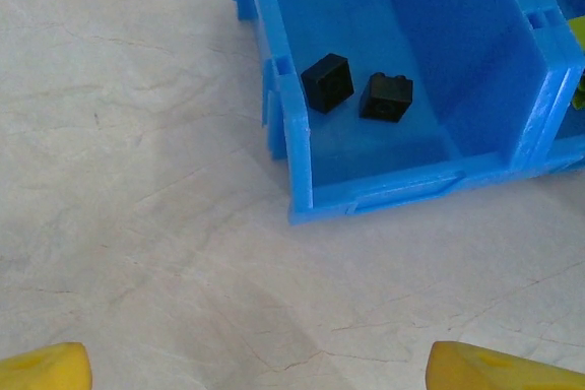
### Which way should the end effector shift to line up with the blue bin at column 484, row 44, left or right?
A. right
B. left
A. right

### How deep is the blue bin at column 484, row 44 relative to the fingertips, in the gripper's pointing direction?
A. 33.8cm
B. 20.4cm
B. 20.4cm

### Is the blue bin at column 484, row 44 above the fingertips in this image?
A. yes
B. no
A. yes

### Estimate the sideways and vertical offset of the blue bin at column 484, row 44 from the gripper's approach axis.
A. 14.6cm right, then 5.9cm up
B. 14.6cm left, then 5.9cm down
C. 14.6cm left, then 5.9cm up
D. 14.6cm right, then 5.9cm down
A. 14.6cm right, then 5.9cm up

